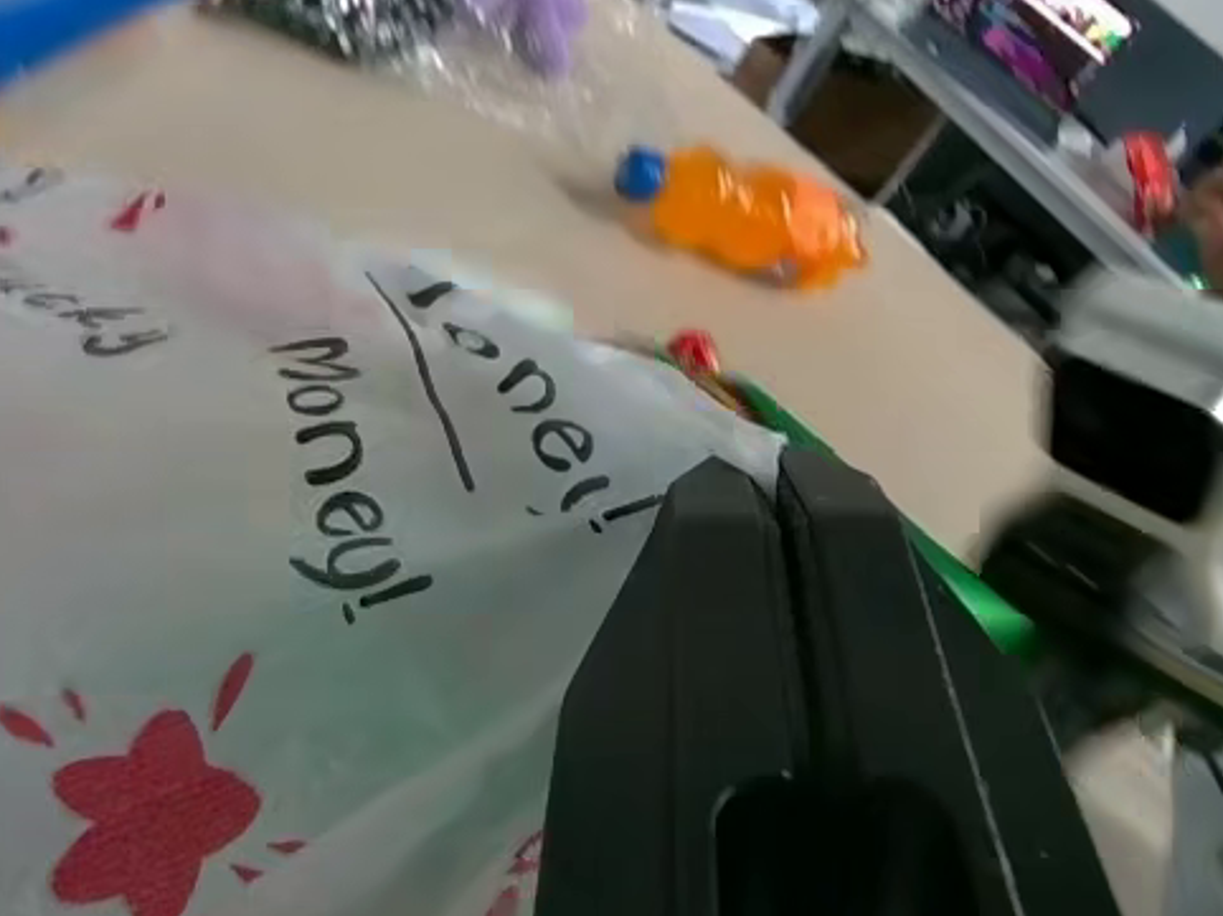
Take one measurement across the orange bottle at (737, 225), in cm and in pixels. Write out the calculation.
Real span: about 4.9 cm
Edges: (726, 264), (754, 169)
Apparent span = sqrt((754 - 726)^2 + (264 - 169)^2) = 99 px
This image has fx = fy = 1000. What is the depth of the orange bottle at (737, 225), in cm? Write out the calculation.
Depth = focal length * real span / apparent span = 1000 * 4.9 / 99 = 49.5 cm
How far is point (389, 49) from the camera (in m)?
0.467
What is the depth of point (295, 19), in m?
0.437
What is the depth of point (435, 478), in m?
0.111
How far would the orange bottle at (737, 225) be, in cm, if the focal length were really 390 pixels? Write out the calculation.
Depth = focal length * real span / apparent span = 390 * 4.9 / 99 = 19.3 cm
